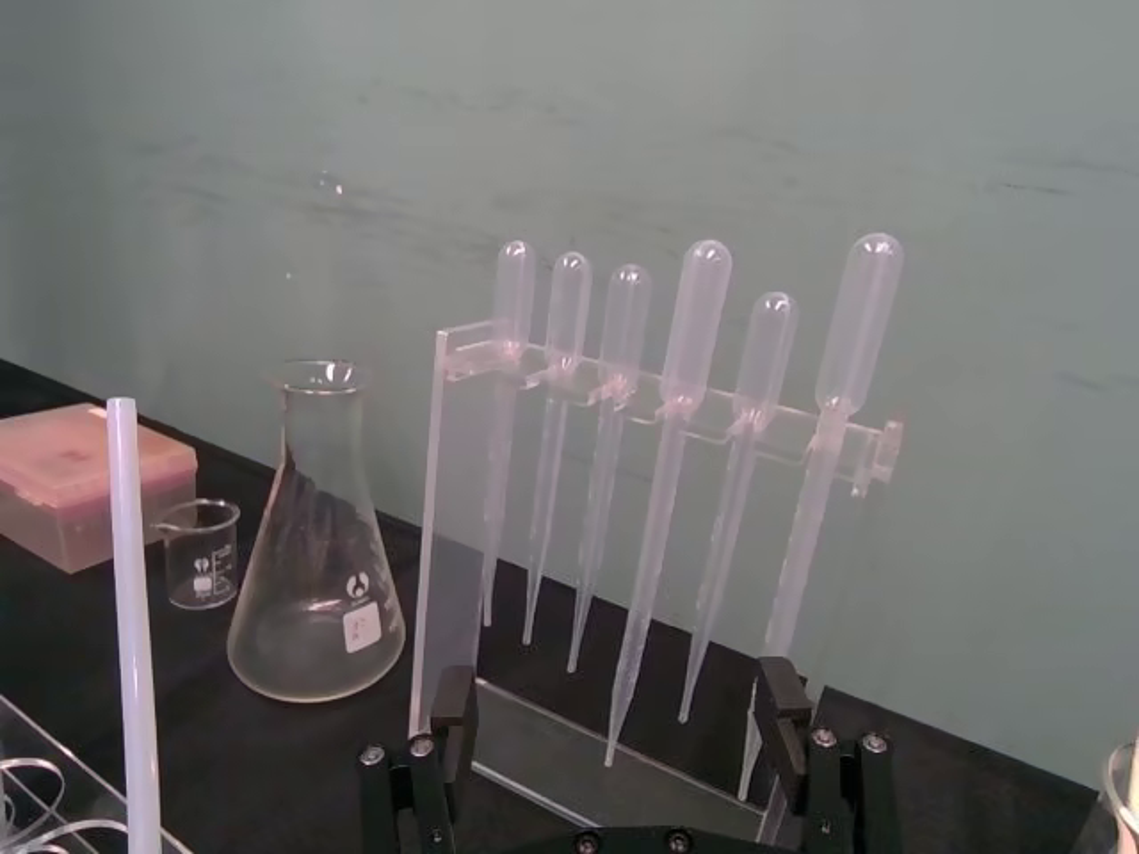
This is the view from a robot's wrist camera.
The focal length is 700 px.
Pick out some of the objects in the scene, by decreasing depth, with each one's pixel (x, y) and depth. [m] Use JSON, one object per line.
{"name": "pink plastic box", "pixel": [54, 463], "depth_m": 0.396}
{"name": "small glass beaker", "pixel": [200, 536], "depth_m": 0.366}
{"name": "glass beaker", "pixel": [319, 616], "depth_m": 0.317}
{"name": "clear acrylic pipette rack", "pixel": [527, 748], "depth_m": 0.313}
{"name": "plastic transfer pipette", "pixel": [515, 271], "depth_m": 0.243}
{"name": "plastic transfer pipette", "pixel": [572, 276], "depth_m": 0.232}
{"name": "plastic transfer pipette", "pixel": [629, 296], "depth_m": 0.219}
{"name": "white plastic rod", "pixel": [821, 468], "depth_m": 0.214}
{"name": "plastic transfer pipette", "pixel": [705, 269], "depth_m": 0.204}
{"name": "plastic transfer pipette", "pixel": [773, 321], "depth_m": 0.202}
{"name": "plastic transfer pipette", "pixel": [871, 276], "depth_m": 0.193}

